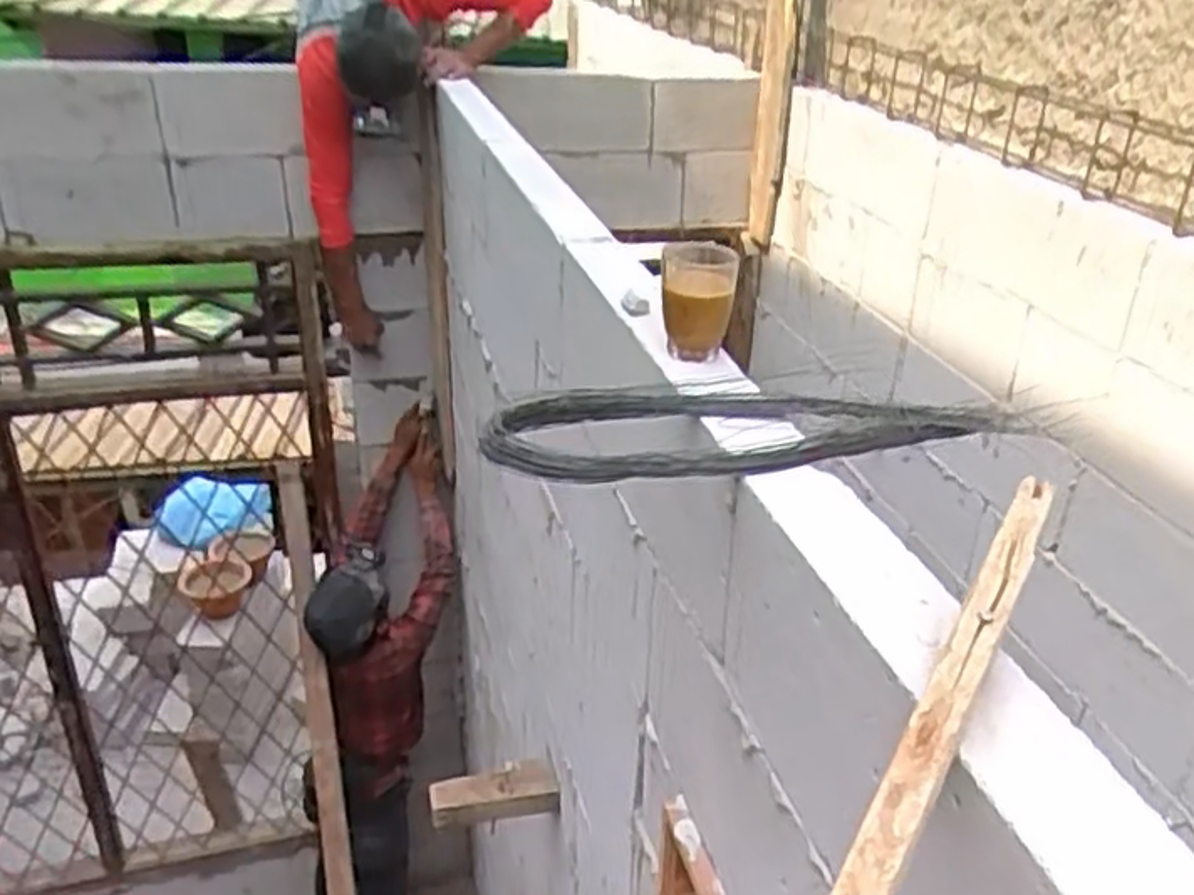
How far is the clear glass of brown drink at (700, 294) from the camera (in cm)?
96.1
